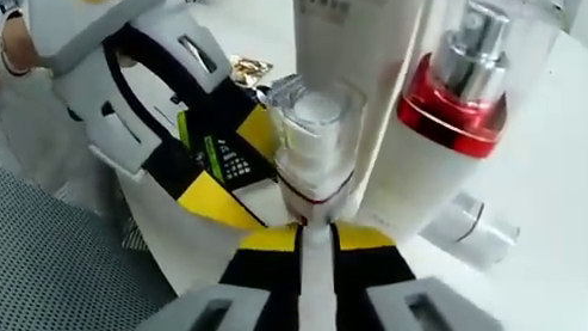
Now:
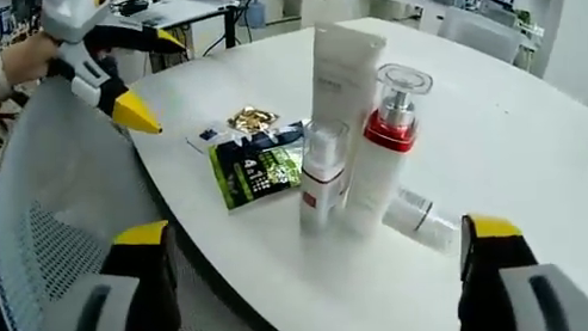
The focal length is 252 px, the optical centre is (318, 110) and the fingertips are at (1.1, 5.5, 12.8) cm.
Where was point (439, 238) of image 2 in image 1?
[487, 255]
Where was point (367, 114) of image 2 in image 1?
[405, 65]
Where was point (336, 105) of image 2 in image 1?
[340, 47]
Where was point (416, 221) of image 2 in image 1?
[461, 231]
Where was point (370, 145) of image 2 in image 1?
[407, 135]
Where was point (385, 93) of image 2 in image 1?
[453, 20]
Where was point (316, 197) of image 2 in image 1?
[306, 217]
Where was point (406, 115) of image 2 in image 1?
[493, 76]
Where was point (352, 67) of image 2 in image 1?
out of view
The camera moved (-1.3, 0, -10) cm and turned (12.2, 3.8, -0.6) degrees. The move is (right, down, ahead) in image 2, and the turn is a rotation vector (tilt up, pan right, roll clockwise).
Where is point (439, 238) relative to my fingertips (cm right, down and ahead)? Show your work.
In image 1: (487, 255)
Lens distortion: too large to triangulate
Depth by eye ≈ 21.8 cm
Right of the camera ≈ 12.8 cm
Down from the camera ≈ 13.5 cm
From the fingertips = (right, down, depth) − fingertips = (12.8, 13.5, 21.8) − (1.1, 5.5, 12.8) = (11.7, 8.0, 9.0) cm
Between the fingers? no
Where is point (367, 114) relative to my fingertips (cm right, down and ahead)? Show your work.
In image 1: (405, 65)
Lens distortion: small
Corrected for the turn = (405, 65) rotated by (-12.2, -3.8, 0.6) degrees = (386, 120)
Disparity in x = 386 − 367 = 19 px
Pixels from centre = 386 − 318 = 68 px
Depth = (focal length × move right − pixels from centre × move ahead) / disparity = (252 × (-1.3) − 68 × (-10)) / 19 = (-327.6 − (-680)) / 19 = 352.4 / 19 = 18.5 cm
Right of the camera = (x − centre x) × depth / focal length = (367 − 318) × 18.5 / 252 = 3.6 cm
Down from the camera = (y − centre y) × depth / focal length = (114 − 110) × 18.5 / 252 = 0.3 cm
From the fingertips = (right, down, depth) − fingertips = (3.6, 0.3, 18.5) − (1.1, 5.5, 12.8) = (2.5, -5.2, 5.7) cm
Between the fingers? no
